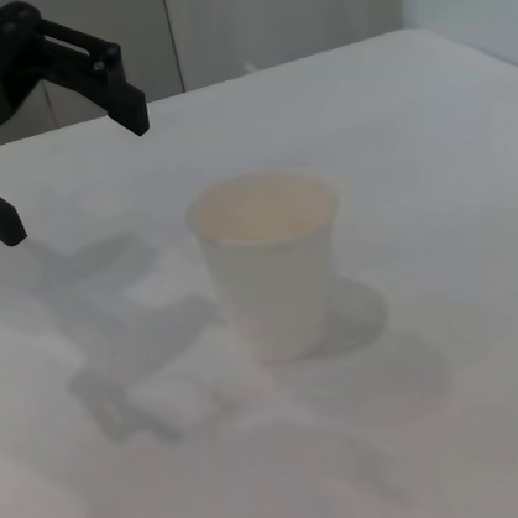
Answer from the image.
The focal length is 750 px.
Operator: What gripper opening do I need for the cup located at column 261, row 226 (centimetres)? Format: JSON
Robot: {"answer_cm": 6.3}
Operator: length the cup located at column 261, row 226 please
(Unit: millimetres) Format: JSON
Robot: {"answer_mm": 98}
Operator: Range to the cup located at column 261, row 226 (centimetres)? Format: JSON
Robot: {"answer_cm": 39.2}
